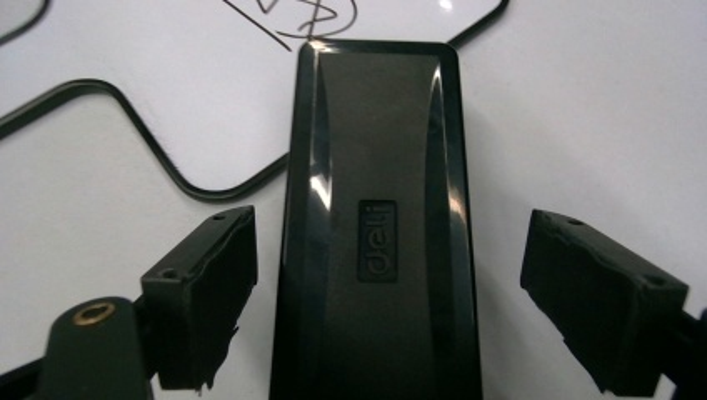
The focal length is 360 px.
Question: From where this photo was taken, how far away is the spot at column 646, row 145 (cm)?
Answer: Approximately 13.0 cm

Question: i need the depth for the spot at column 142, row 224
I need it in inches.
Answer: Approximately 4.9 in

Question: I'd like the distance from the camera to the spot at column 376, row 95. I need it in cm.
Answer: Approximately 10.3 cm

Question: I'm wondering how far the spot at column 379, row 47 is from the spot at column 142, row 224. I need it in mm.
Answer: Approximately 98 mm

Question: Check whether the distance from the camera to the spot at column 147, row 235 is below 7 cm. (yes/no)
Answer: No

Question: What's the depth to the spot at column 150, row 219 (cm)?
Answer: Approximately 12.5 cm

